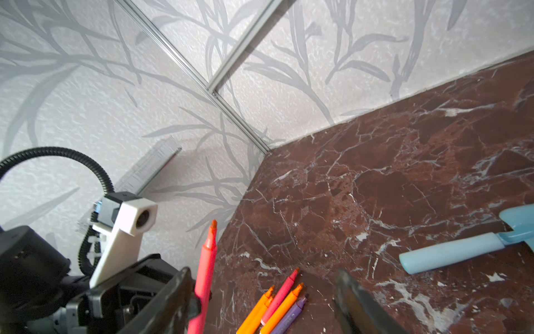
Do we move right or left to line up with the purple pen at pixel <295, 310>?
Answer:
right
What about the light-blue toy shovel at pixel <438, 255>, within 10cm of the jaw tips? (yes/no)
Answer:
No.
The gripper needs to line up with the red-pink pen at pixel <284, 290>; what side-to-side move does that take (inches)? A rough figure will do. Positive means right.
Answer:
+2
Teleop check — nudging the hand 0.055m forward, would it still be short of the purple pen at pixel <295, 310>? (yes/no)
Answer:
Yes.
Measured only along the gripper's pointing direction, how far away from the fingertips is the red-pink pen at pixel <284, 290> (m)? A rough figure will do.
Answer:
0.18
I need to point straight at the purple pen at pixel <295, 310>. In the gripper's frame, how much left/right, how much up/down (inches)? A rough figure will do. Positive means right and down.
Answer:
+3, +11
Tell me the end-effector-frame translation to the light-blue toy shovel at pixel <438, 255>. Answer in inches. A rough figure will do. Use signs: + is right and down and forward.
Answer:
+9, +5, +4
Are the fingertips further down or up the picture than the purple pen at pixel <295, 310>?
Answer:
Up.
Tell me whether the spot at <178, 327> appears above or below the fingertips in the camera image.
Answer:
Below.
